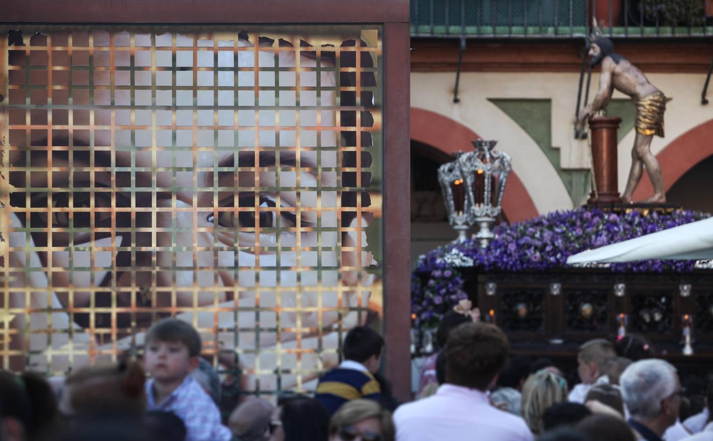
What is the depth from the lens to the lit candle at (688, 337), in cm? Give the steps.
Edge pixels: (687, 314), (687, 356)
True size across the line of sight ≈ 32.3 cm
Size in pixels = 356 - 314 = 42 px
Focal length ≈ 2550 px
Depth = focal length × true size / size in pixels = 2550 × 32.3 / 42 = 1961.1 cm
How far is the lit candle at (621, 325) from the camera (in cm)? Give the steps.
Edge pixels: (621, 312), (621, 339)
True size across the line of sight ≈ 20.2 cm
Size in pixels = 339 - 312 = 27 px
Depth = focal length × true size / size in pixels = 2550 × 20.2 / 27 = 1907.8 cm
